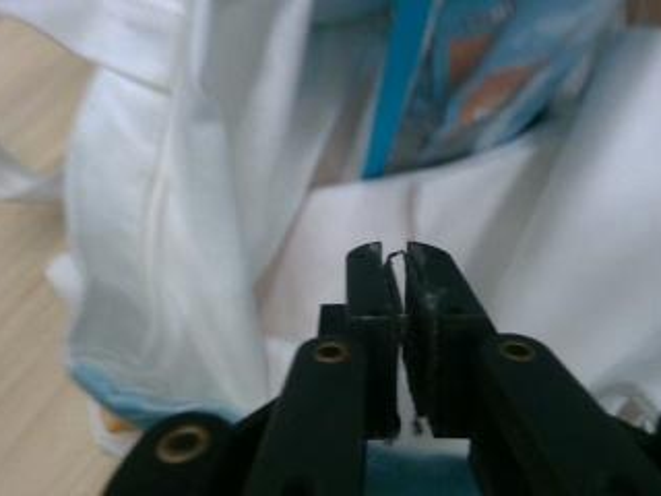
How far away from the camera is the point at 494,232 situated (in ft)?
0.666

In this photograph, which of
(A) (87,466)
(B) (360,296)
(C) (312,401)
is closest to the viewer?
(C) (312,401)

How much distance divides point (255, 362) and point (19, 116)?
0.549 ft

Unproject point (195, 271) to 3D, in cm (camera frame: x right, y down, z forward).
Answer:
(-5.1, 0.9, 17.4)

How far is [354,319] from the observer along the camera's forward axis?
0.079 metres

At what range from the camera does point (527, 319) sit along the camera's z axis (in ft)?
0.600

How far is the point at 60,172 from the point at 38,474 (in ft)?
0.392

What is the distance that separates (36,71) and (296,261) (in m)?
0.162

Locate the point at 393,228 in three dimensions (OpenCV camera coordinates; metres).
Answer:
(0.029, -0.009, 0.206)

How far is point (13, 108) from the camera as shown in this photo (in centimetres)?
22.3

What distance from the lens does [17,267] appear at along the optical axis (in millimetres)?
199

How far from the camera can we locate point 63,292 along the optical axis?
7.70 inches

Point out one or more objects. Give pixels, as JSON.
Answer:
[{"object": "pouch", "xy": [457, 83]}]

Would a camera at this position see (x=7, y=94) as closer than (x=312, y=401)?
No

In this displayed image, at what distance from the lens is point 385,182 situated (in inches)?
8.17

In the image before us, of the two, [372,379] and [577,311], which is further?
[577,311]

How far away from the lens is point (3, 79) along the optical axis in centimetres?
22.8

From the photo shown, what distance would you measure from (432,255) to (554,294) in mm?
108
